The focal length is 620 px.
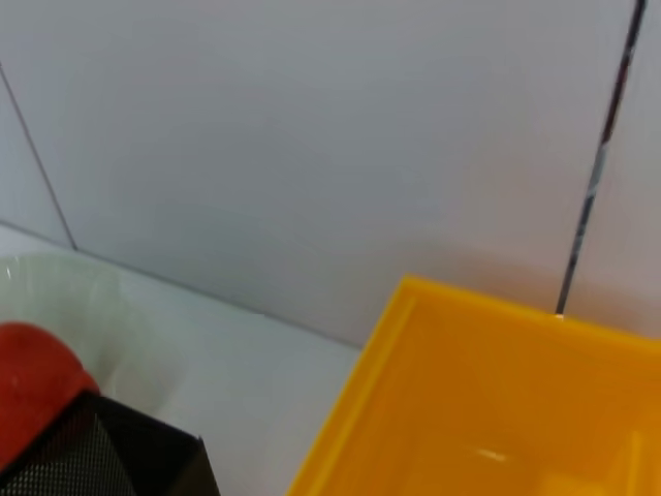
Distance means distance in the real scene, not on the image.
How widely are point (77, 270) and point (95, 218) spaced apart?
6.4 cm

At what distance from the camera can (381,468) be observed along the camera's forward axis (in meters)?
0.36

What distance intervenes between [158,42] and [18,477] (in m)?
0.24

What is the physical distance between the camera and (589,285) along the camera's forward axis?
13.19 inches

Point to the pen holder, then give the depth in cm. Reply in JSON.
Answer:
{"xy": [102, 461], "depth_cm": 30.1}

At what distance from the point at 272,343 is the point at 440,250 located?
160 millimetres

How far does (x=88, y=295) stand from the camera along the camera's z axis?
46.5cm

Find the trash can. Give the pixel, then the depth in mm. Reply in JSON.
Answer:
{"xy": [485, 413], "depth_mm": 374}

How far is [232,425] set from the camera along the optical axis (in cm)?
41.0

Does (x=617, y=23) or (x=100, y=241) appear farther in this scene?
(x=100, y=241)

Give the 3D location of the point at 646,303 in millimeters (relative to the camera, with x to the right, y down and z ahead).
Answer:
(160, 28, 327)

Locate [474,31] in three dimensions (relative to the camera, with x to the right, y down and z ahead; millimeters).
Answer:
(60, -96, 277)

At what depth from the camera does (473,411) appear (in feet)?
1.24

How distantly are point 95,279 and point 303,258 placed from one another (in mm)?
166

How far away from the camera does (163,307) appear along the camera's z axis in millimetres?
491

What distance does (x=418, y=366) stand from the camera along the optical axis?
0.38m

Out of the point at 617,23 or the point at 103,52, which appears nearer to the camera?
the point at 617,23

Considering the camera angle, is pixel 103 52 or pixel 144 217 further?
pixel 144 217

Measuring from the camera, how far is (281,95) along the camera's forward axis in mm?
347
